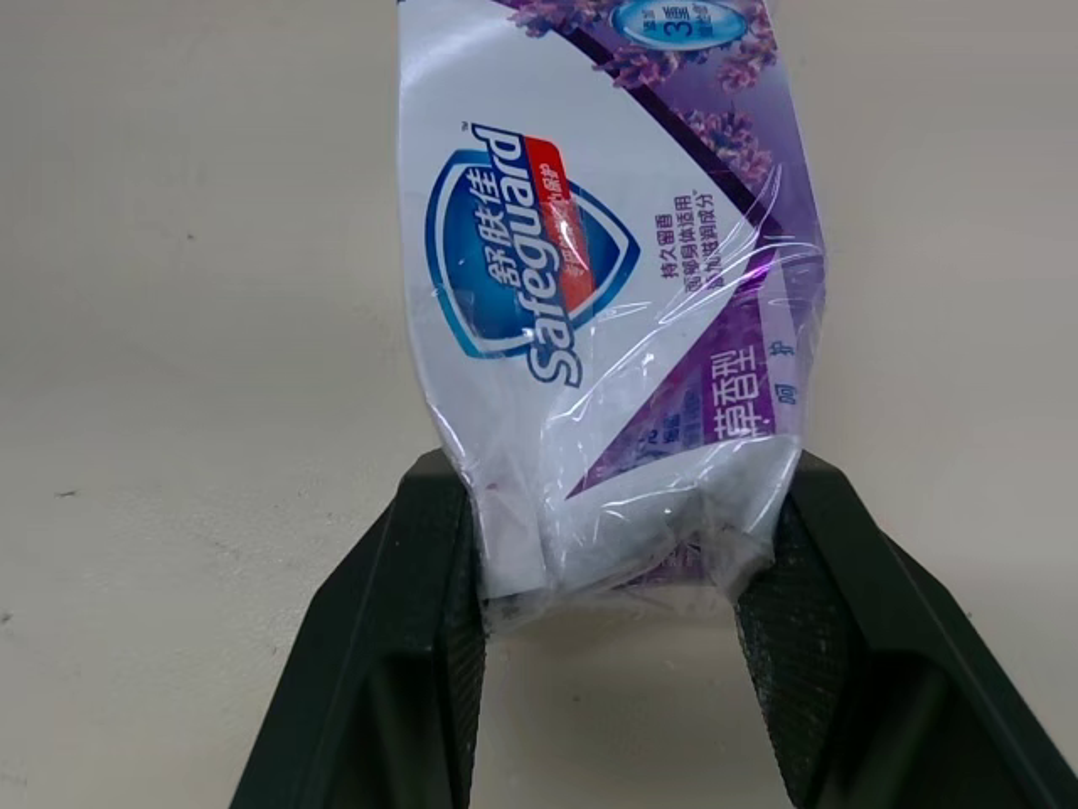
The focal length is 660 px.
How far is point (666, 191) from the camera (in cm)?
9.5
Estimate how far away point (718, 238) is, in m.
0.091
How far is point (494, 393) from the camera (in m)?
0.082
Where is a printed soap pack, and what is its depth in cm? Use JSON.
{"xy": [612, 226], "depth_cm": 9.3}
